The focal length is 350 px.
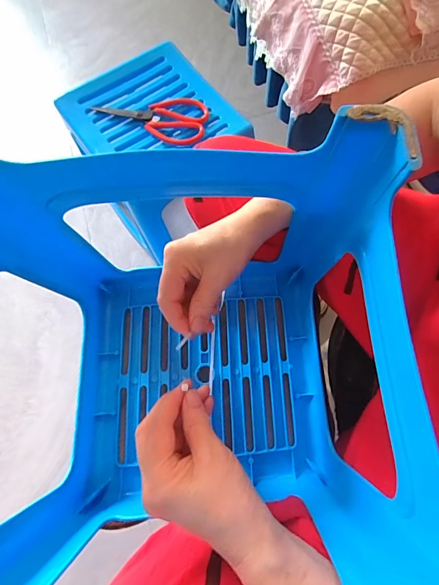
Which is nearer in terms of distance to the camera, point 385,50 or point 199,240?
point 199,240

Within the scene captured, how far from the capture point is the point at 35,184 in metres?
0.284

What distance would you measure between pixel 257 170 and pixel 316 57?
1.495 ft

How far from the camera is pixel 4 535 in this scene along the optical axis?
327 mm

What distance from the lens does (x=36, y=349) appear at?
861mm

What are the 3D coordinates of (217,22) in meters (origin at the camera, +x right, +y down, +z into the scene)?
(-0.006, -0.974, 1.147)

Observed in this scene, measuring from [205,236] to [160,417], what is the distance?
157mm

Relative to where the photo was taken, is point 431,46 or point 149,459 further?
point 431,46

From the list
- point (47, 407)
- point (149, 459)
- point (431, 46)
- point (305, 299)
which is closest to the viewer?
point (149, 459)

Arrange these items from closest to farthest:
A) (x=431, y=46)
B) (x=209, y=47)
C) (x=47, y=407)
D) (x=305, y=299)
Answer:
(x=305, y=299) < (x=431, y=46) < (x=47, y=407) < (x=209, y=47)

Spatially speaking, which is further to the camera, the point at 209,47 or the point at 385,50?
the point at 209,47

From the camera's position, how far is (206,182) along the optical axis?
0.290 metres

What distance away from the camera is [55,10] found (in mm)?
1071

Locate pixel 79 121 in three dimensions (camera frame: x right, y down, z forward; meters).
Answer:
(-0.247, -0.311, 0.628)

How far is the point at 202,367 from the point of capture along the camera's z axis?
47.3 centimetres

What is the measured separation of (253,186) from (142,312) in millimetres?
270

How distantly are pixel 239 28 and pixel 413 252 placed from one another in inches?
30.85

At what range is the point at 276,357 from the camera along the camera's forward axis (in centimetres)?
47.4

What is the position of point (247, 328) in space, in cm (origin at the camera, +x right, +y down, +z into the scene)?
(4.1, 4.5, 48.2)

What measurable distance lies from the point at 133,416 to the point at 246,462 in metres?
0.151

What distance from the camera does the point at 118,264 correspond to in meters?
0.926

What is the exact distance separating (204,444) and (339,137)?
25.6cm

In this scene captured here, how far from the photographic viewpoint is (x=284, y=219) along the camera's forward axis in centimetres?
33.8
